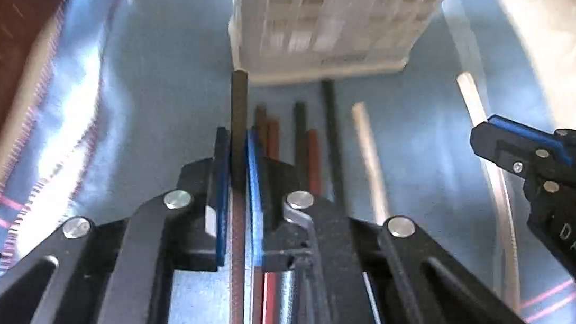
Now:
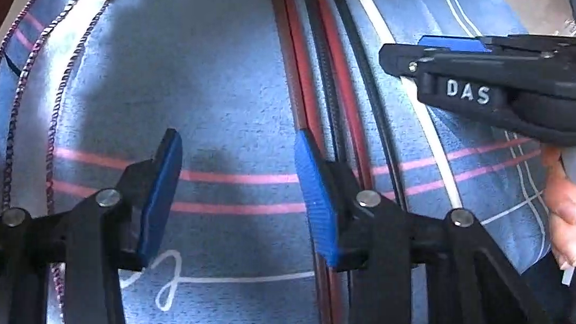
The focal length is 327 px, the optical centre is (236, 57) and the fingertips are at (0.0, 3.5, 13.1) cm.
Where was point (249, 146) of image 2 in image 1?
out of view
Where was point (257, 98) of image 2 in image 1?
[212, 308]
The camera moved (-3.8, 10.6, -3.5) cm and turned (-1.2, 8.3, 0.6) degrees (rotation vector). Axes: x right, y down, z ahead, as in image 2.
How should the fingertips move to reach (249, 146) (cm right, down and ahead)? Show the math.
Same point in image 1: out of view, so can't triangulate
Depth by eye ≈ 14.8 cm
Right of the camera ≈ 0.6 cm
Down from the camera ≈ 4.2 cm
From the fingertips = (right, down, depth) − fingertips = (0.6, 4.2, 14.8) − (0.0, 3.5, 13.1) = (0.6, 0.7, 1.7) cm
Between the fingers? maybe
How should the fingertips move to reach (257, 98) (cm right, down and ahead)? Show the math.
Same point in image 1: (212, 308)
Lens distortion: too large to triangulate
Depth by eye ≈ 16.5 cm
Right of the camera = (x − centre x) × depth ÷ focal length = (257 − 236) × 16.5 ÷ 327 = 1.1 cm
Down from the camera = (y − centre y) × depth ÷ focal length = (98 − 57) × 16.5 ÷ 327 = 2.1 cm
From the fingertips = (right, down, depth) − fingertips = (1.1, 2.1, 16.5) − (0.0, 3.5, 13.1) = (1.1, -1.4, 3.4) cm
Between the fingers? no
